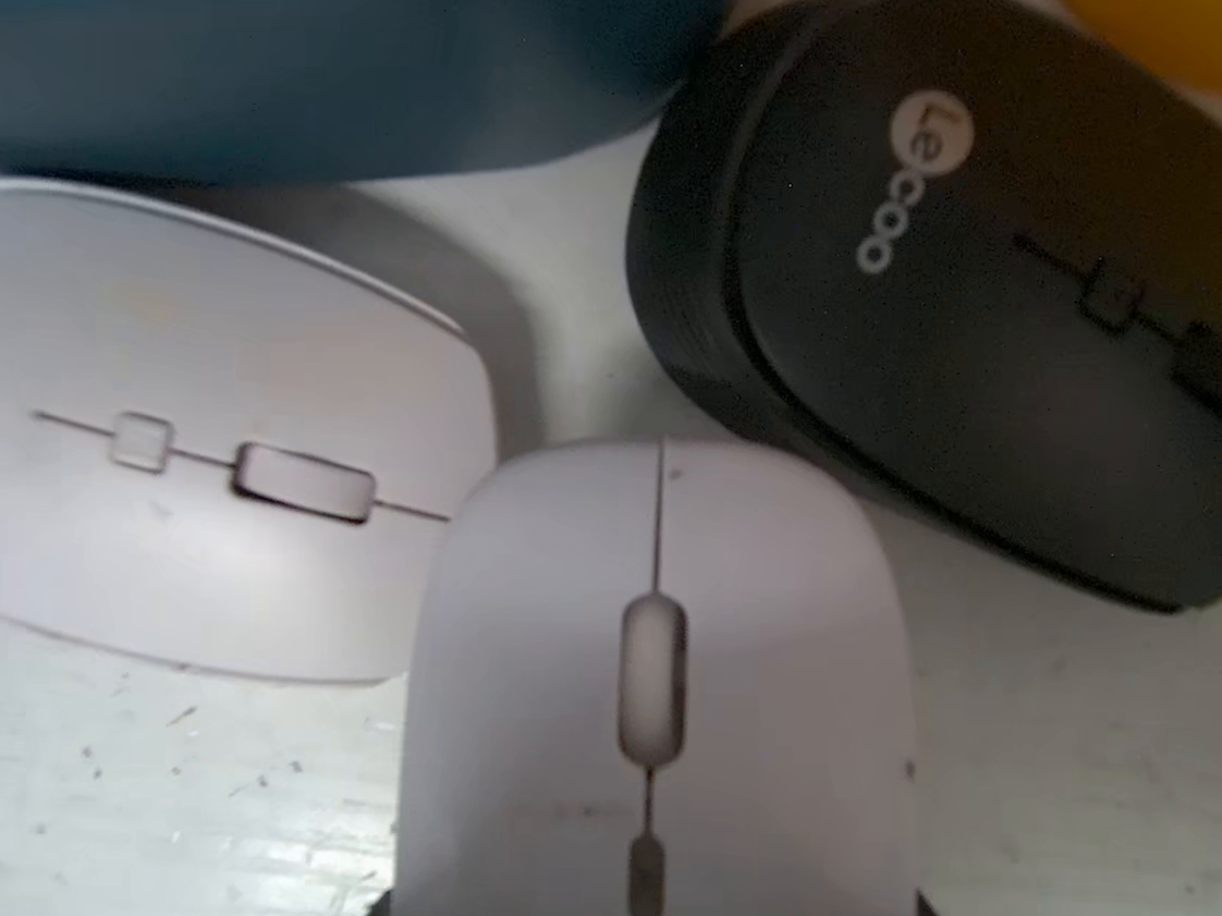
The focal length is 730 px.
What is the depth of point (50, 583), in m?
0.095
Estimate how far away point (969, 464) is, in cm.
8.8
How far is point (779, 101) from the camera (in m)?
0.085
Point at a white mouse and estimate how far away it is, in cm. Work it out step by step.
Position in the image: (148, 431)
Opposite edges: (76, 638), (211, 218)
Size in the image = sqrt((211 - 76)^2 + (638 - 218)^2) = 441 px
Physical size ≈ 5.5 cm
Distance from the camera = focal length * physical size / size in the image = 730 * 5.5 / 441 = 9.1 cm
